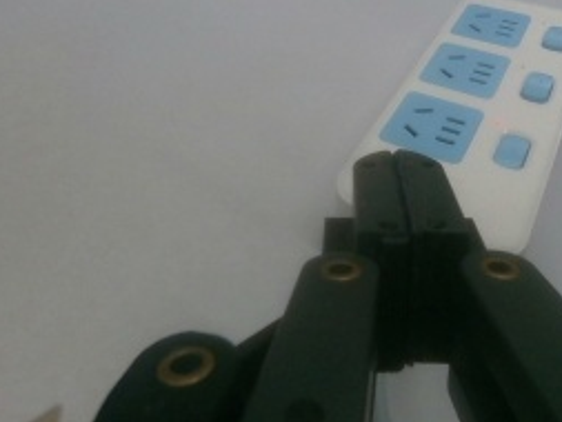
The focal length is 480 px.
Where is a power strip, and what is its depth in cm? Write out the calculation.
Position in the image: (476, 112)
Opposite edges: (401, 89), (560, 139)
Span in pixels = √((560 − 401)² + (139 − 89)²) = 167 px
Physical span ≈ 6.8 cm
Distance = focal length × physical span / span in pixels = 480 × 6.8 / 167 = 19.5 cm
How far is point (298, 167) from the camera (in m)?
0.215
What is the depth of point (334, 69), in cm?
25.7
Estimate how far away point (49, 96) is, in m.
0.221
